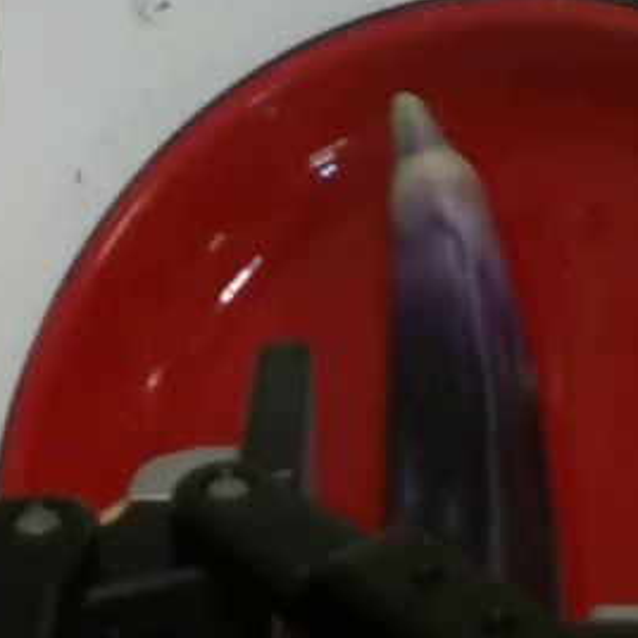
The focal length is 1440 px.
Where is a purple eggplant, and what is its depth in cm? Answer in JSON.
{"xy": [467, 424], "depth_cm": 31.0}
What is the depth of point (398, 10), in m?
0.351
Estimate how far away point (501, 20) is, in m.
0.339
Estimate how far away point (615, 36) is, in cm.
32.8
